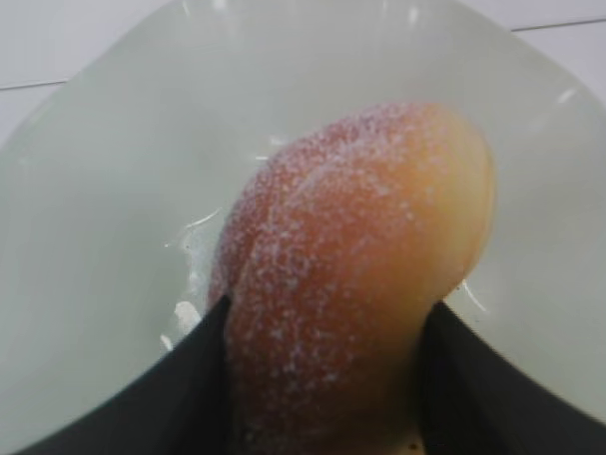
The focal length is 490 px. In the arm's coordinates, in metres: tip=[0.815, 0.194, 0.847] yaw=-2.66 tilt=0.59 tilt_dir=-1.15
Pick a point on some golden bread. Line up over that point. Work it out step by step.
Golden bread: at (349, 275)
Spot straight below the gripper: (329, 328)
Error right in the picture ≈ 0.001 m
Error up in the picture ≈ 0.011 m
Picture right, in the arm's axes = (cos(yaw), sin(yaw)) = (cos(-2.66), sin(-2.66)) = (-0.886, -0.463)
Picture up, in the arm's axes = (-sin(yaw), cos(yaw)) = (0.463, -0.886)
Move = error right × picture right + error up × picture up = 0.001 × (-0.886, -0.463) + 0.011 × (0.463, -0.886) = (0.004, -0.010) m
Target = tip + move = (0.815, 0.194) + (0.004, -0.010) = (0.819, 0.184) m
Length of the move = √(0.004² + (-0.010)²) = 0.011 m
Lined up already (within 0.02 m)? 0.011 < 0.02, so yes
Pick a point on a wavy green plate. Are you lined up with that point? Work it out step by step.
Wavy green plate: at (100, 175)
Spot straight below the gripper: (329, 328)
Error right in the picture ≈ -0.076 m
Error up in the picture ≈ 0.049 m
Picture right, in the arm's axes = (cos(yaw), sin(yaw)) = (cos(-2.66), sin(-2.66)) = (-0.886, -0.463)
Picture up, in the arm's axes = (-sin(yaw), cos(yaw)) = (0.463, -0.886)
Move = error right × picture right + error up × picture up = -0.076 × (-0.886, -0.463) + 0.049 × (0.463, -0.886) = (0.090, -0.008) m
Target = tip + move = (0.815, 0.194) + (0.090, -0.008) = (0.905, 0.186) m
Length of the move = √(0.090² + (-0.008)²) = 0.090 m
Lined up (within 0.02 m)? 0.090 ≥ 0.02, so no
